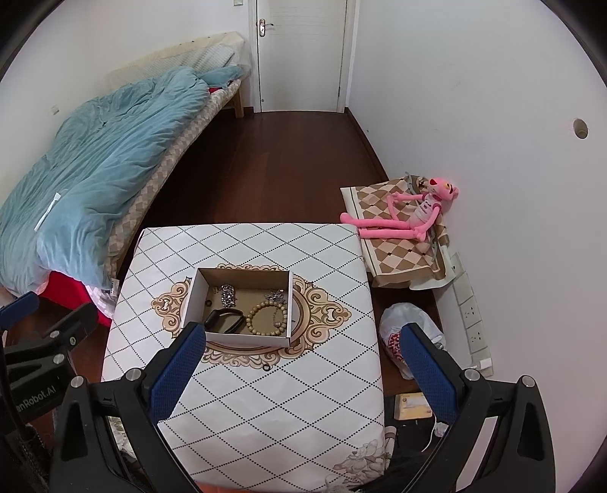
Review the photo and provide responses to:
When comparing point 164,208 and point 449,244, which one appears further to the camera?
point 164,208

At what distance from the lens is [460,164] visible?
0.63m

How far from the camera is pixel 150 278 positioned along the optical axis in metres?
0.46

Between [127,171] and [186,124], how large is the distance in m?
0.49

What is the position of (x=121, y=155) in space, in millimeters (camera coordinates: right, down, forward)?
(-630, -357, 577)

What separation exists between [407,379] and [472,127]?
0.91m

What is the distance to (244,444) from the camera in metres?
0.29

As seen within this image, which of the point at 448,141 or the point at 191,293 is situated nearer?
the point at 191,293

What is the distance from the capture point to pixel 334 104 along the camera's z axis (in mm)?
2040

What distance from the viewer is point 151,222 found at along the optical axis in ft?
3.82

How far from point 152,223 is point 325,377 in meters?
1.28

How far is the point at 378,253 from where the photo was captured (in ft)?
2.65

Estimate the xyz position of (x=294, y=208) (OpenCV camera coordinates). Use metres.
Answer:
(-0.039, -0.268, 1.246)

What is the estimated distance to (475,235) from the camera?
0.60 m

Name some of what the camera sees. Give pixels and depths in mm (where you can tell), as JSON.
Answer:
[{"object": "open cardboard box", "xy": [243, 341], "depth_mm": 367}, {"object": "white door", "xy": [302, 53]}]

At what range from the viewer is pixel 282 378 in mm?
363

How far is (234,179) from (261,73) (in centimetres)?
131.9

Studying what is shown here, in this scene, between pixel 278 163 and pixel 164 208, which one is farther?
pixel 278 163
